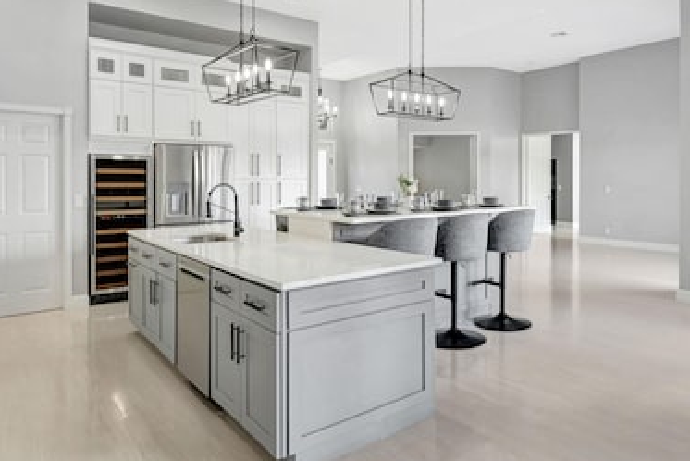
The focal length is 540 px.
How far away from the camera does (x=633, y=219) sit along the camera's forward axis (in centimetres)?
926

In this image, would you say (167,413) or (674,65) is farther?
(674,65)

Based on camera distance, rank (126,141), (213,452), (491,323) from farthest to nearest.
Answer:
(126,141), (491,323), (213,452)

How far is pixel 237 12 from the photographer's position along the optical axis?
6.49 meters

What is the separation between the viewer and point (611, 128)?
9411mm

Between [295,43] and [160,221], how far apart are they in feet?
9.61

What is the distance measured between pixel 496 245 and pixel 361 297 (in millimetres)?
2324

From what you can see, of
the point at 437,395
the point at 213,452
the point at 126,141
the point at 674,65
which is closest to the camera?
the point at 213,452

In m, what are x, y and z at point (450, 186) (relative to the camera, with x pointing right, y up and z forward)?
(2.59, 1.10, 12.73)

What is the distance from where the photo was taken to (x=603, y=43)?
8.65 meters

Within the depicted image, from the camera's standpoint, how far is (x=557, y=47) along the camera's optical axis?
9.06 m

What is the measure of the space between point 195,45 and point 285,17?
3.99 feet

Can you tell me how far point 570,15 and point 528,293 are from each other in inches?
160

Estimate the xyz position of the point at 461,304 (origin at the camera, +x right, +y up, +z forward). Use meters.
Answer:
(1.07, -0.66, 4.86)

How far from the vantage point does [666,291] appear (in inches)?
231

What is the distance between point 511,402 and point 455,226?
4.68ft

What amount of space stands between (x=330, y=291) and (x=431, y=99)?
11.8ft

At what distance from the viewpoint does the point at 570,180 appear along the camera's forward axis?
44.3 feet

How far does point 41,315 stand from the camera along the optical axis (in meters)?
5.49

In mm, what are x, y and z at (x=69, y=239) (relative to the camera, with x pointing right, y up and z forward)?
(-2690, -61, 5611)

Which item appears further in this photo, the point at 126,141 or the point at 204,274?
the point at 126,141

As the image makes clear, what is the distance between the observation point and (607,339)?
4292 millimetres

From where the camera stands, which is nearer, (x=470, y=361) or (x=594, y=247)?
(x=470, y=361)
